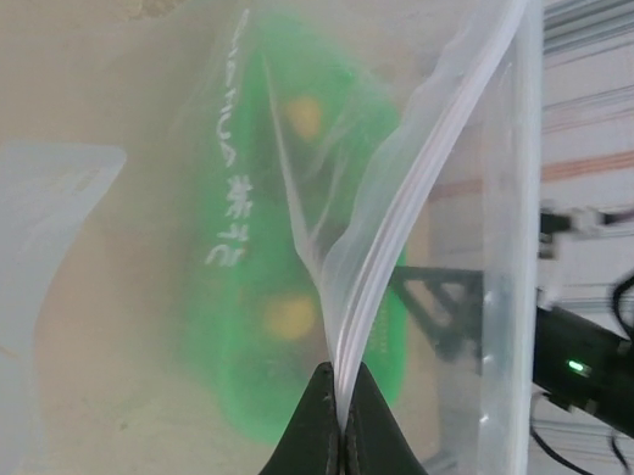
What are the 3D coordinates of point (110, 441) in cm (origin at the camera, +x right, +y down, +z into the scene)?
(-15.6, 15.5, 36.8)

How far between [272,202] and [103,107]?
162 mm

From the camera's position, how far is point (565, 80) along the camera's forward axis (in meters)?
0.793

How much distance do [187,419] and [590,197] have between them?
2.255ft

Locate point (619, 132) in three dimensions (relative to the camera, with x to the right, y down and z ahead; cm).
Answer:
(48.6, -16.9, 73.3)

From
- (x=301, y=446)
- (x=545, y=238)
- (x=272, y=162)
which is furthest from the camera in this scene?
(x=272, y=162)

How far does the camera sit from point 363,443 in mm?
67

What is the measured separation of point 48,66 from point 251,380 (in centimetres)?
30.2

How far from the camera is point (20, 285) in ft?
1.092

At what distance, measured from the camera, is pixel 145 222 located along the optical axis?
1.241ft

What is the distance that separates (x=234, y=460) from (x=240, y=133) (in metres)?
0.291

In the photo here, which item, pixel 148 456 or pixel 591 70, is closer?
pixel 148 456

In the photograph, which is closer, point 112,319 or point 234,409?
point 112,319

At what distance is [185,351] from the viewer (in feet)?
1.308

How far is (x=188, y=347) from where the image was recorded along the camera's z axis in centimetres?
40.0

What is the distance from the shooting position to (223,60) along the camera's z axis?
0.462 meters

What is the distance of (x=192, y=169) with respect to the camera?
1.377ft
